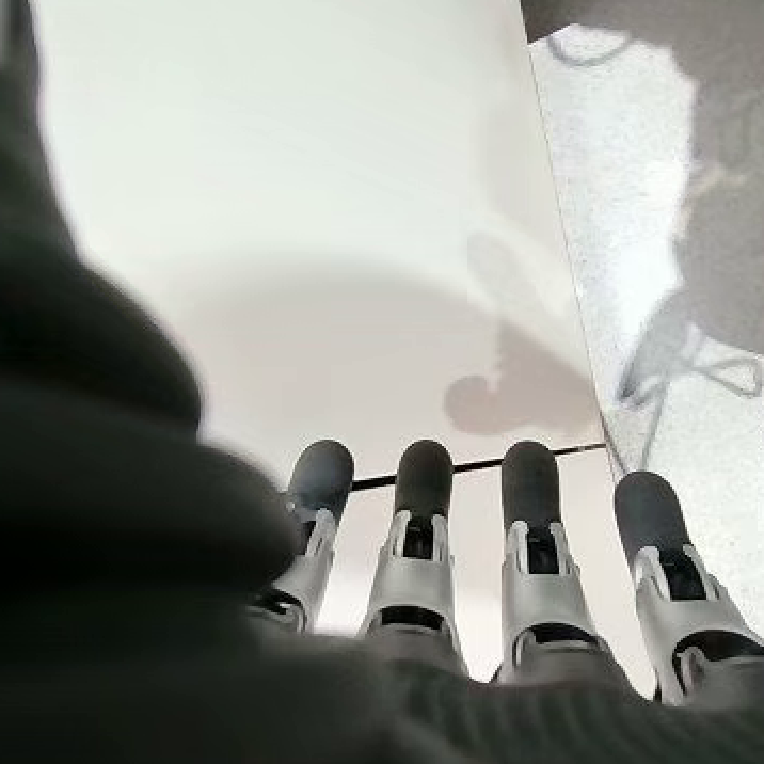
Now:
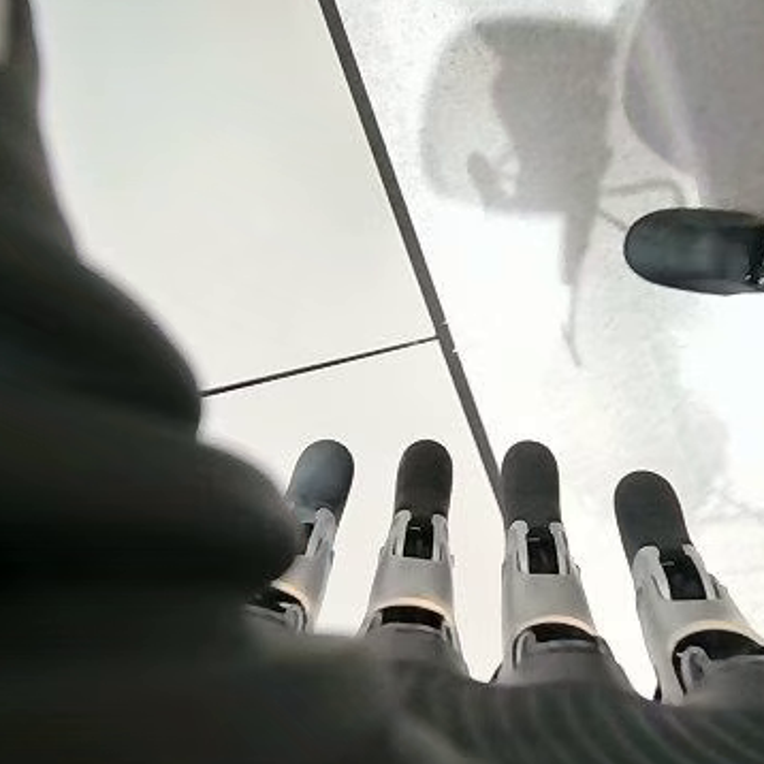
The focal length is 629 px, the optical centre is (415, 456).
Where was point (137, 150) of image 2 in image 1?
[382, 201]
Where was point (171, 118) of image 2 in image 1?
[414, 180]
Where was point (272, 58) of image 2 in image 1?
[501, 148]
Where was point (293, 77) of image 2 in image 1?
[515, 169]
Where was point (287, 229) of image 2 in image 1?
[493, 303]
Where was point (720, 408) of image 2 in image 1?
out of view
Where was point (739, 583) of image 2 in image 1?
out of view
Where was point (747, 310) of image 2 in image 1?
out of view
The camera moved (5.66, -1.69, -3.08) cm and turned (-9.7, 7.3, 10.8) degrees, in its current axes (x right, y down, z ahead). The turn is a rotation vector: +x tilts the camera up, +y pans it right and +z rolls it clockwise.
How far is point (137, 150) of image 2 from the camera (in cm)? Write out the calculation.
Same point in image 1: (382, 201)
Lens distortion: small
Corrected for the turn = (382, 201) rotated by (9.7, -7.3, -10.8) degrees = (231, 80)
Parallax in x = 231 − 137 = 94 px
Pixels from centre = 231 − 415 = -184 px
Depth = (focal length × move right − pixels from centre × move ahead) ÷ parallax = (629 × 5.66 − (-184) × (-3.08)) ÷ 94 = (3560.14 − 566.72) ÷ 94 = 2993.42 ÷ 94 = 31.8 cm
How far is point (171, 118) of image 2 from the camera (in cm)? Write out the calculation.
Same point in image 1: (414, 180)
Lens distortion: small
Corrected for the turn = (414, 180) rotated by (9.7, -7.3, -10.8) degrees = (261, 50)
Parallax in x = 261 − 171 = 90 px
Pixels from centre = 261 − 415 = -154 px
Depth = (focal length × move right − pixels from centre × move ahead) ÷ parallax = (629 × 5.66 − (-154) × (-3.08)) ÷ 90 = (3560.14 − 474.32) ÷ 90 = 3085.82 ÷ 90 = 34.3 cm
